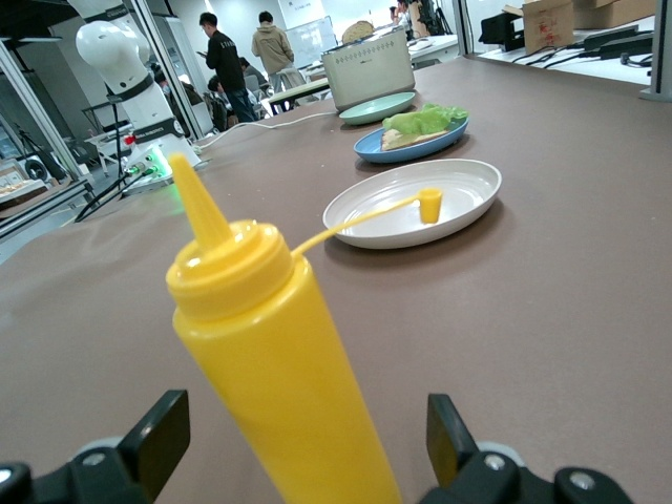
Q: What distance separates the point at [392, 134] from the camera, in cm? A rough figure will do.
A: 67 cm
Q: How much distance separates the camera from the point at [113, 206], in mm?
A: 1007 mm
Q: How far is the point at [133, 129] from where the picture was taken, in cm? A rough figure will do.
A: 109 cm
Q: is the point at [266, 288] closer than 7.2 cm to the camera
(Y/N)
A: N
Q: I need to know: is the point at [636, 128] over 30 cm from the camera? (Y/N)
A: Y
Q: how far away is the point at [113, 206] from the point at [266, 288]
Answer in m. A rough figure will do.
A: 1.05 m
